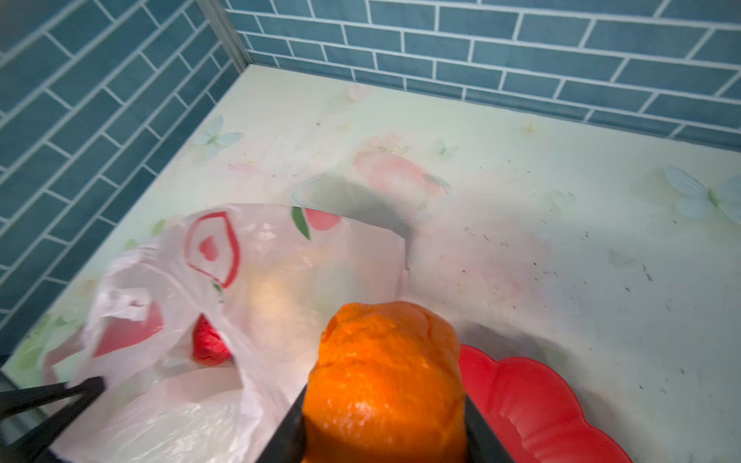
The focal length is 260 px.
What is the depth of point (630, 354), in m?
0.305
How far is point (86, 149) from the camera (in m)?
0.462
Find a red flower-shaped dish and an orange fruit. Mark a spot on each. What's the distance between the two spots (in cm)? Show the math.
Red flower-shaped dish: at (526, 401), depth: about 27.5 cm
Orange fruit: at (384, 402), depth: about 6.5 cm
Difference in the image plane: about 19.8 cm
Depth difference = 27.5 - 6.5 = 21.0 cm
Distance = sqrt(difference in the image plane^2 + depth difference^2) = sqrt(19.8^2 + 21.0^2) = 28.9 cm
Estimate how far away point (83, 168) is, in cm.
46.7
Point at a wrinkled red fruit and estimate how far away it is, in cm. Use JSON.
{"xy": [212, 352], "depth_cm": 31.1}
